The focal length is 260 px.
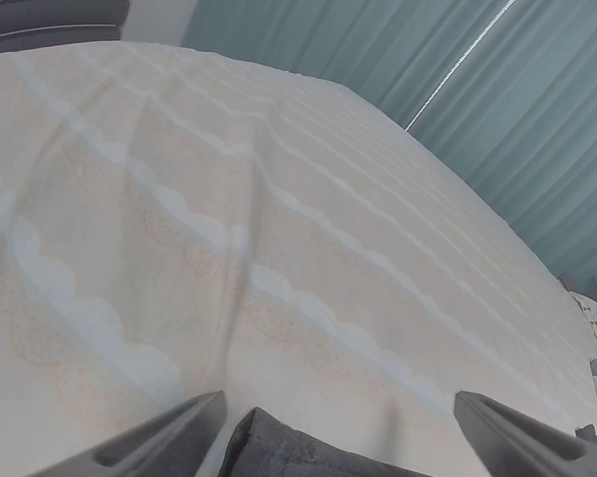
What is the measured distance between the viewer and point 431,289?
8.04 inches

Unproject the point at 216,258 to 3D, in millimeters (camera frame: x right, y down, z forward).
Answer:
(-40, 9, 128)

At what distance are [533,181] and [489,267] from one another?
1.205 m

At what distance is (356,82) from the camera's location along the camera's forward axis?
1300mm

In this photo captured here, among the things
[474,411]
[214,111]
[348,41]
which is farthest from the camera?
[348,41]

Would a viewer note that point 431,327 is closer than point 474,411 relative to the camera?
No

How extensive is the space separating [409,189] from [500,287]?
0.203 m

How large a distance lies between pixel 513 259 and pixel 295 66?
1.514 m

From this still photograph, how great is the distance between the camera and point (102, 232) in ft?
0.362

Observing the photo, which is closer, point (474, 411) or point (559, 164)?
point (474, 411)

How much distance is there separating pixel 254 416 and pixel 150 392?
0.038 meters

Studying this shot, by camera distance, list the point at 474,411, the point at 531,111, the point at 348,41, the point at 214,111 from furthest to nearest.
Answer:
the point at 348,41
the point at 531,111
the point at 214,111
the point at 474,411

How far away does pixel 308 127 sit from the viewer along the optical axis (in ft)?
1.121

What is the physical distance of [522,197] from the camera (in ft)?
3.558

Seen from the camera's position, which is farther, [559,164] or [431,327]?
[559,164]

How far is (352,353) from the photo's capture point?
123 mm

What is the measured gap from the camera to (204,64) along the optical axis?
0.366 metres

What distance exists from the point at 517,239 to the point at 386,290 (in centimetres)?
91.3

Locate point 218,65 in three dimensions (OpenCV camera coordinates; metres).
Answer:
(-0.139, -0.287, 0.395)

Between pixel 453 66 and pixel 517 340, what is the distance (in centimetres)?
135.4

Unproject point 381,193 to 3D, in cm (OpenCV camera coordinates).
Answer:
(9.5, -5.4, 29.6)

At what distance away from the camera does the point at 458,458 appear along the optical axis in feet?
0.319

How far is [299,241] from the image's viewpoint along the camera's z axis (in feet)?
0.545
